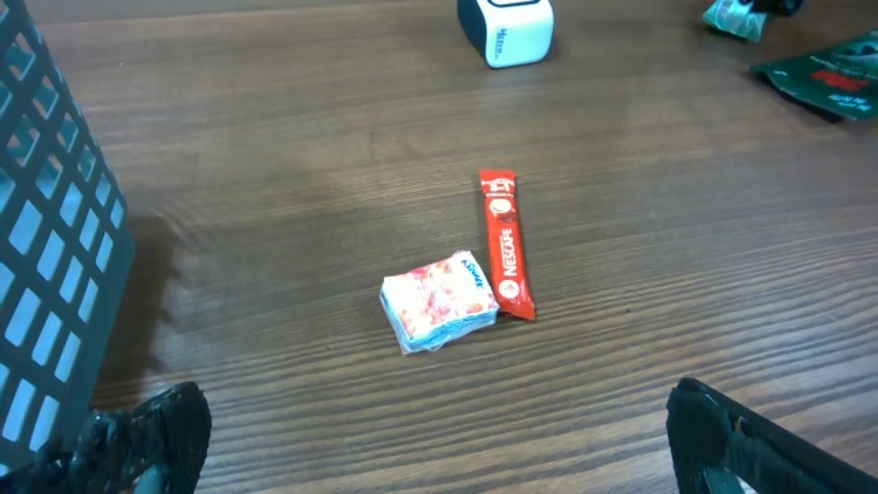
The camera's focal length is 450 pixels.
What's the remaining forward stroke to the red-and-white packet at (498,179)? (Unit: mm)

322 mm ahead.

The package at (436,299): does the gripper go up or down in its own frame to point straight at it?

It's down.

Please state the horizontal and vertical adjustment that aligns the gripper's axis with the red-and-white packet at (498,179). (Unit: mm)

Shift 53 mm right and 50 mm down.

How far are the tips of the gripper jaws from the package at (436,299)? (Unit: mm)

roughly 209 mm

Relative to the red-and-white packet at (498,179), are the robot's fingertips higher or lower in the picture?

In the picture, the robot's fingertips appear lower than the red-and-white packet at (498,179).

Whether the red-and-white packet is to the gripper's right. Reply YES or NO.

YES.

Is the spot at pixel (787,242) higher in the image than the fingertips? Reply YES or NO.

YES.

